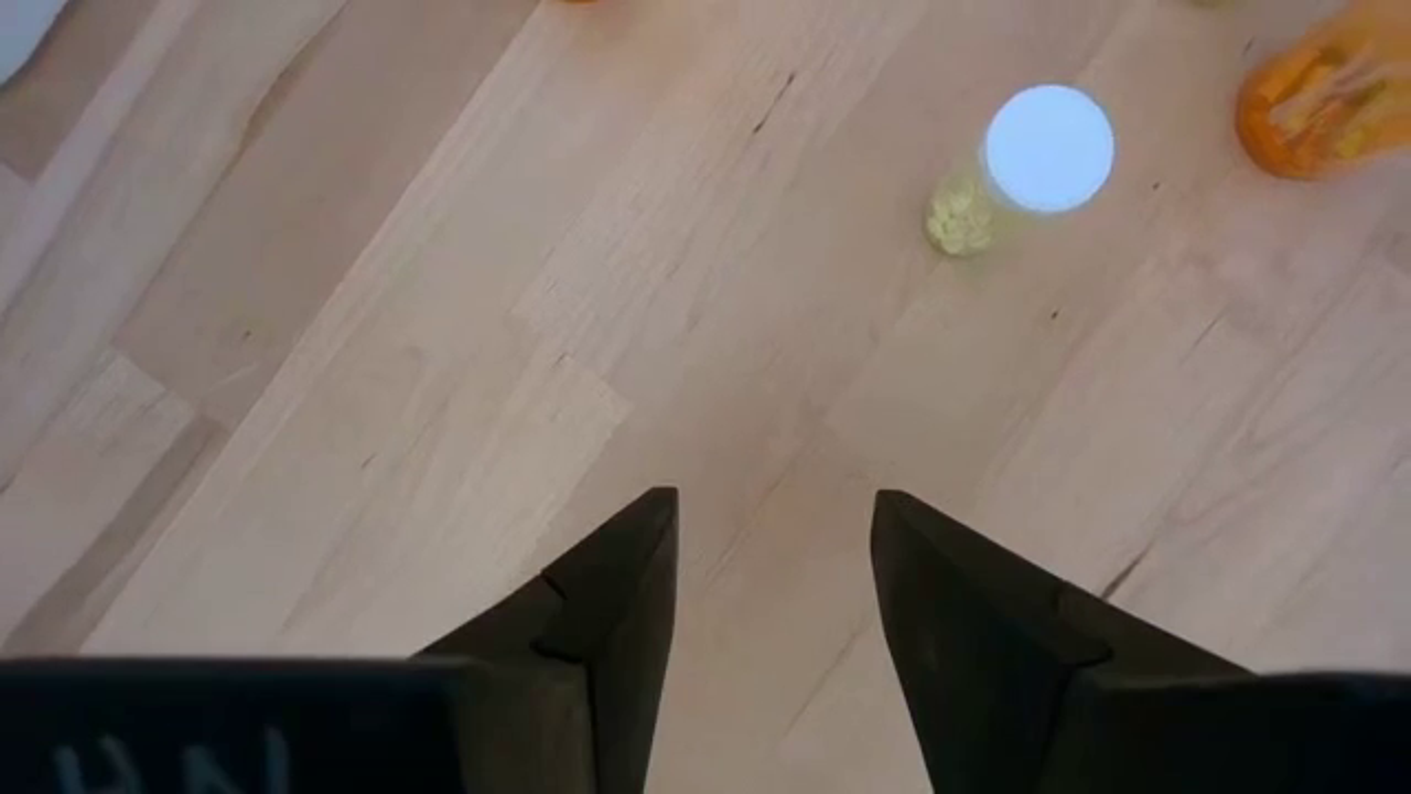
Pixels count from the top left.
Input: As a diptych made by cutting this image in two, which panel omits the orange bottle at (1326, 98), right or left?
Output: left
Input: If the picture were rotated 90 degrees clockwise, would the orange bottle at (1326, 98) appear below or above the white cap at (1050, 144)?
Output: below
